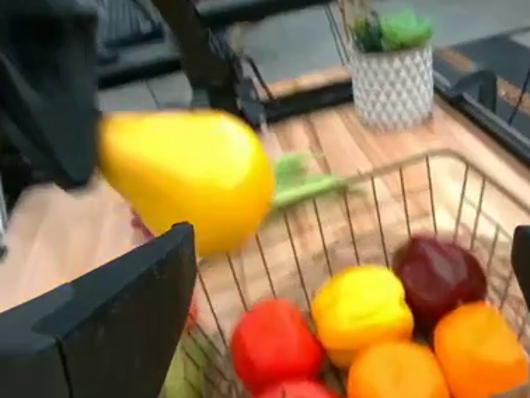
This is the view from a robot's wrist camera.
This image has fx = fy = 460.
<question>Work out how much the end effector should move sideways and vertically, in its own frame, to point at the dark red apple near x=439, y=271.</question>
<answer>9 cm to the right, 16 cm down</answer>
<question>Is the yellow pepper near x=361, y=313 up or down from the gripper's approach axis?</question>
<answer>Down</answer>
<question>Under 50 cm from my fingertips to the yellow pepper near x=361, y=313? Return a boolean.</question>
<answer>True</answer>
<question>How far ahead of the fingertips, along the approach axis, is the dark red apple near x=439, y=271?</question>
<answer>23 cm</answer>
